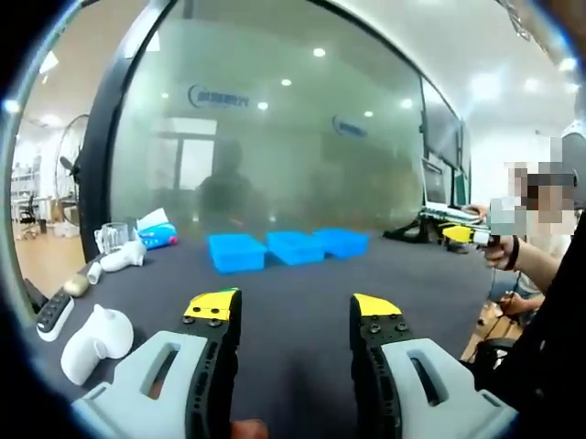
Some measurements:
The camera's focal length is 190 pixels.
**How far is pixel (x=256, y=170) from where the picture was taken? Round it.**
roughly 71cm

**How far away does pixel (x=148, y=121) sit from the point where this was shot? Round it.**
roughly 50cm

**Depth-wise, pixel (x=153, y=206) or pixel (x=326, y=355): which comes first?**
pixel (x=326, y=355)

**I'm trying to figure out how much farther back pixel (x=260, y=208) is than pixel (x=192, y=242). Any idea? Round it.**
roughly 11cm

